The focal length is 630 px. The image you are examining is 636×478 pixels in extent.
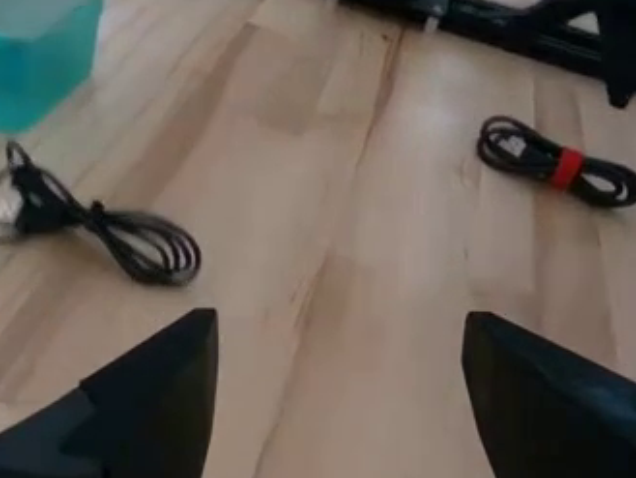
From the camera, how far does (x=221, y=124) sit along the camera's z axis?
0.463 meters

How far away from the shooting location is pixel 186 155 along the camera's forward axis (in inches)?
16.94

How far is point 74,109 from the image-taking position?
43.9cm

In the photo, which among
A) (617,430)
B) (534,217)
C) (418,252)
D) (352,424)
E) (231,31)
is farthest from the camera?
(231,31)

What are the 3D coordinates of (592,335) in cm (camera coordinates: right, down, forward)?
(17.1, 6.0, 39.7)

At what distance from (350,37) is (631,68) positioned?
10.86 inches

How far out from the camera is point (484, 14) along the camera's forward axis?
672mm

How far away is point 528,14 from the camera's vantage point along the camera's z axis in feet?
2.172

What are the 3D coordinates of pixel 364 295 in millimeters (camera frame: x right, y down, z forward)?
(27, 33, 376)

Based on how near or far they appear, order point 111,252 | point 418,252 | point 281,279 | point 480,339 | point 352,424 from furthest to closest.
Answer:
point 418,252
point 281,279
point 111,252
point 352,424
point 480,339

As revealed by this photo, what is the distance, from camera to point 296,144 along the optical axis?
0.469 metres

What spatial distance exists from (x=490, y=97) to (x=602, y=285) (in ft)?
0.753

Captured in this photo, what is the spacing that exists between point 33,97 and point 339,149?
216 mm

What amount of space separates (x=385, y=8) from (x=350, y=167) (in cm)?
29.1

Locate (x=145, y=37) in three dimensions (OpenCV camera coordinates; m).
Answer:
(-0.147, -0.172, 0.528)

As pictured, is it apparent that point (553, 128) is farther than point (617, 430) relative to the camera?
Yes

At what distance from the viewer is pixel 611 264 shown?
0.454 m

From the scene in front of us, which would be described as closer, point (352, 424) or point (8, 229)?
point (352, 424)

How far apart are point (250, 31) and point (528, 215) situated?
0.300 m

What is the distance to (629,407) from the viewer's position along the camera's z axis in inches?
2.83

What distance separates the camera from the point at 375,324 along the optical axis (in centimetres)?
36.2

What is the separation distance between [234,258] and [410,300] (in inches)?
4.28

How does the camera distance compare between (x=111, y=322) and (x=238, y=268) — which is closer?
(x=111, y=322)
